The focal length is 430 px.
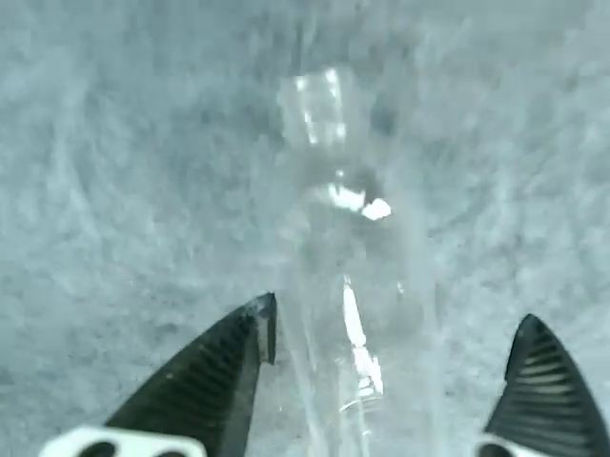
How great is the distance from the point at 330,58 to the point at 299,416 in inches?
4.74

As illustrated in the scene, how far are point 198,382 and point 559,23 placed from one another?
0.122m

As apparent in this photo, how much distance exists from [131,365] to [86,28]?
106 mm

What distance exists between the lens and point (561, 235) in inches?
5.10

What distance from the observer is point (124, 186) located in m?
0.127

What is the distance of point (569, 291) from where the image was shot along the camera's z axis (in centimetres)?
13.6

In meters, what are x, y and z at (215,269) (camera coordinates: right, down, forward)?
(-0.031, 0.013, 0.136)

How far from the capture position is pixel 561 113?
0.384 feet

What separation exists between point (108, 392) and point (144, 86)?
0.351 feet

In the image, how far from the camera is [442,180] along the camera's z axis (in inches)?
4.89

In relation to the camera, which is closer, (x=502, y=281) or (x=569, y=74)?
(x=569, y=74)

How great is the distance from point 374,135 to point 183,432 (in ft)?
0.282

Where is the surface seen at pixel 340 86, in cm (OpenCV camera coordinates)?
(0.7, -3.8, 11.6)

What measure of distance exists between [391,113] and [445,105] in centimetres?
1.5

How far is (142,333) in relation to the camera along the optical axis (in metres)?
0.144

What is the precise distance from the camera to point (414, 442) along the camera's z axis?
15.9 cm

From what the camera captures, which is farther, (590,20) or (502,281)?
(502,281)

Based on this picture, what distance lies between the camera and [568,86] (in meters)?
0.115

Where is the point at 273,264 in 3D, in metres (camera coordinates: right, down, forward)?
(-0.013, 0.011, 0.135)

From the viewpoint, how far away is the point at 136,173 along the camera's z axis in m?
0.125
